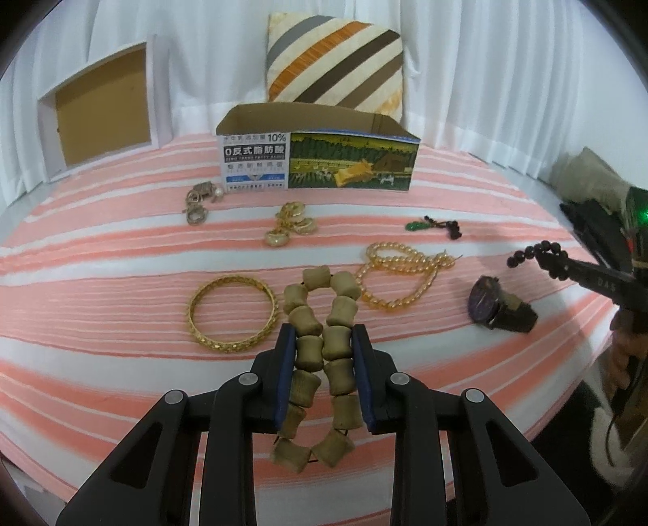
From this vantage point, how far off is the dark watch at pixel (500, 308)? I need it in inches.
Estimated at 6.0 inches.
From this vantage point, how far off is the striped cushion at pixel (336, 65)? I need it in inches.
Estimated at 18.9 inches.
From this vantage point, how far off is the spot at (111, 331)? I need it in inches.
Estimated at 5.3 inches.
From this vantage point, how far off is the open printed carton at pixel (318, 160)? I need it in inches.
Estimated at 11.8 inches.
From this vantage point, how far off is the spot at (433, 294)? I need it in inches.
Estimated at 7.9 inches.
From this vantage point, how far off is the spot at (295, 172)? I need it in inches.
Estimated at 12.0 inches.
